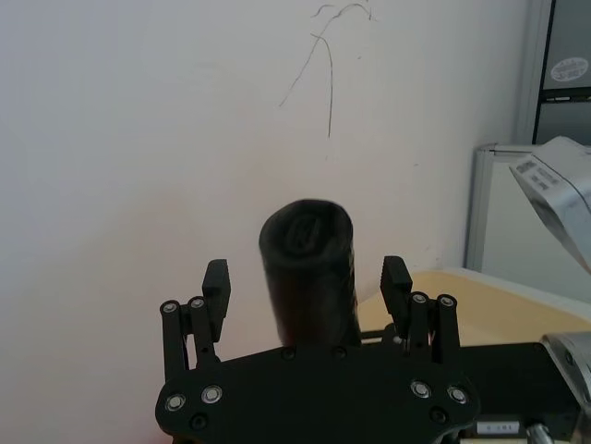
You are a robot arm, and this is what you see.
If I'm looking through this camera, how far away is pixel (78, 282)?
26 centimeters
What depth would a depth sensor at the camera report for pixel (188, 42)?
26 centimeters
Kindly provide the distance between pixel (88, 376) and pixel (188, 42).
26 centimeters
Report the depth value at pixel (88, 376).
28 centimeters
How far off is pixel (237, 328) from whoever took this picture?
37 centimeters
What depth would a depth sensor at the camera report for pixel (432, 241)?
62 centimeters
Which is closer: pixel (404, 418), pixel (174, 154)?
pixel (404, 418)
